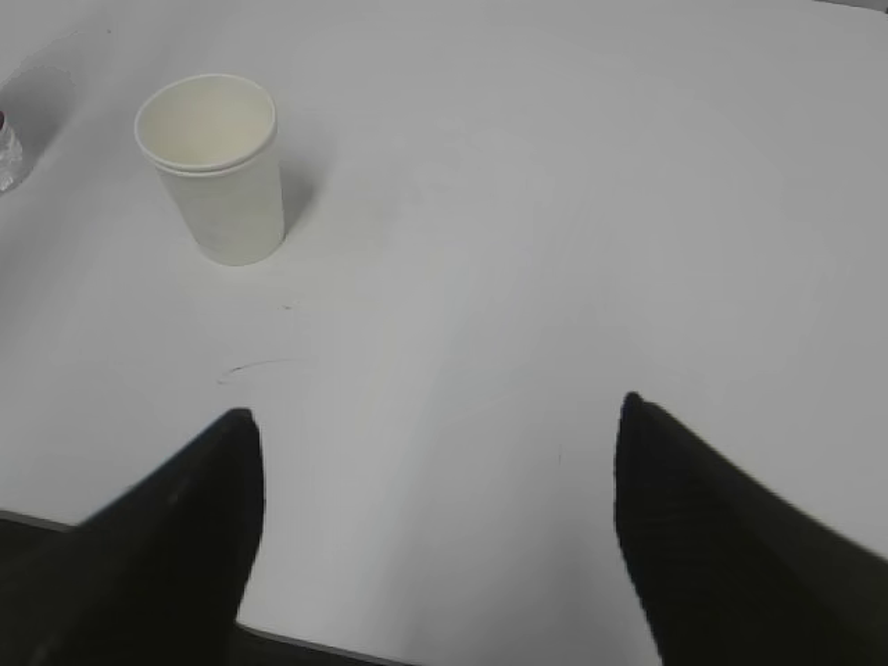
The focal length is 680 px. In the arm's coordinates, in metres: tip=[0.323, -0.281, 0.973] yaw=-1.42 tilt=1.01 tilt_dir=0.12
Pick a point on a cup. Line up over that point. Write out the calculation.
Cup: at (215, 167)
Where the gripper would land: (414, 634)
Error right in the picture ≈ -0.099 m
Error up in the picture ≈ 0.198 m
Picture right, in the arm's axes = (cos(yaw), sin(yaw)) = (cos(-1.42), sin(-1.42)) = (0.150, -0.989)
Picture up, in the arm's axes = (-sin(yaw), cos(yaw)) = (0.989, 0.150)
Move = error right * picture right + error up * picture up = -0.099 * (0.150, -0.989) + 0.198 * (0.989, 0.150) = (0.181, 0.128) m
Target = tip + move = (0.323, -0.281) + (0.181, 0.128) = (0.504, -0.153) m
Length of the move = sqrt(0.181^2 + 0.128^2) = 0.222 m
Already lined up (within 0.02 m)? 0.222 >= 0.02, so no
